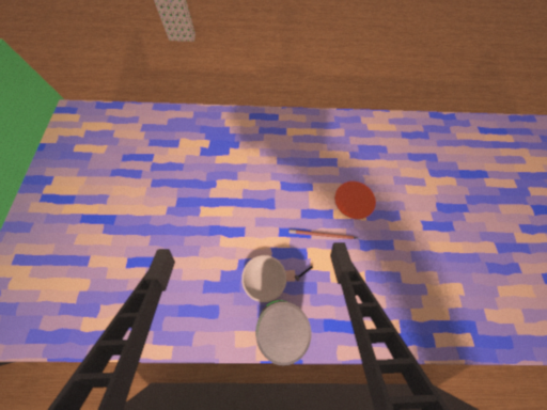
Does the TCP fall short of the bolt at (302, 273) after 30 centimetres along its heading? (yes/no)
no

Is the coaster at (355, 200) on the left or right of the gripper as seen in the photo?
right

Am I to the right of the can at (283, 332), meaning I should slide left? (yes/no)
no

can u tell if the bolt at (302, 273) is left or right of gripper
right

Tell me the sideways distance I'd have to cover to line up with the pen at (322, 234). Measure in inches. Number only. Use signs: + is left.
-4.6

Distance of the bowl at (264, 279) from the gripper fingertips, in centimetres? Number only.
31.3

